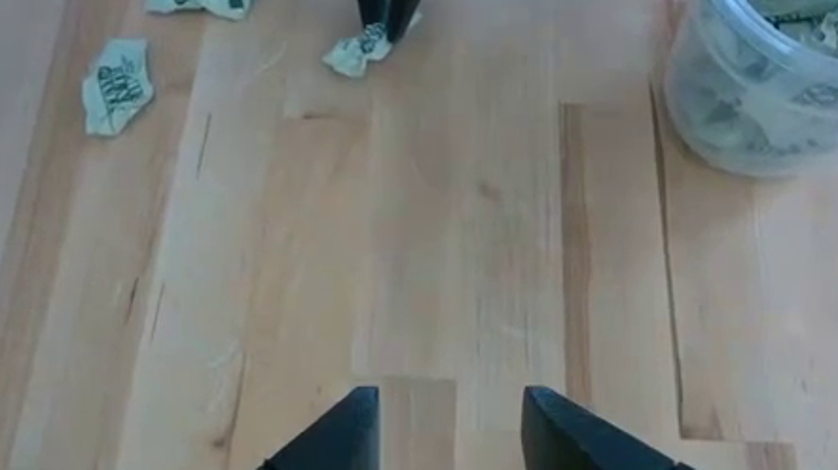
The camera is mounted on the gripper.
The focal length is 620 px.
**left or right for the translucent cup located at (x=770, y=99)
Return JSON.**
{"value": "right"}

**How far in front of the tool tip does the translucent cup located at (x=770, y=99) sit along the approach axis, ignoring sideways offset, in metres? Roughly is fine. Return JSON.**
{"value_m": 0.14}

